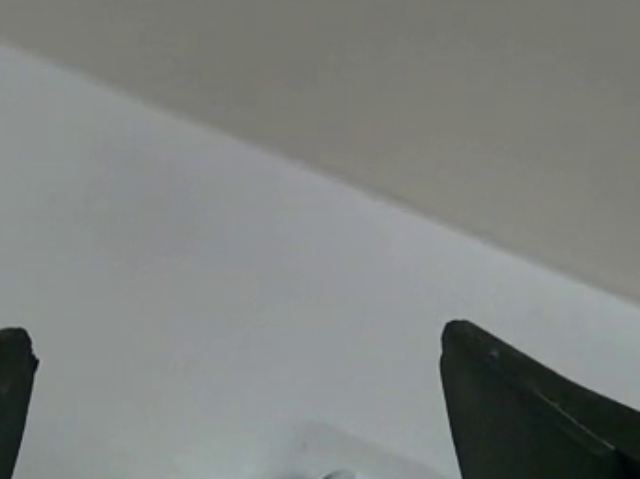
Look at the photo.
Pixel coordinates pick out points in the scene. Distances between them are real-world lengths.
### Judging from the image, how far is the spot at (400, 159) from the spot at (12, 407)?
31.5 cm

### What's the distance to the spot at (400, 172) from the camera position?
42.9 cm

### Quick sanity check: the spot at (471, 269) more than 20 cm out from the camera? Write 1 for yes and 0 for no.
1

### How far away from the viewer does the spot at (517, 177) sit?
40.0 cm

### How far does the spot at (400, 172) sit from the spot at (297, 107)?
7.1 cm

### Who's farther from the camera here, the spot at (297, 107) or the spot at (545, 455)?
the spot at (297, 107)

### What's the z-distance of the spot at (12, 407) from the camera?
12.9 cm

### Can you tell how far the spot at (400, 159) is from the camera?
41.9 cm

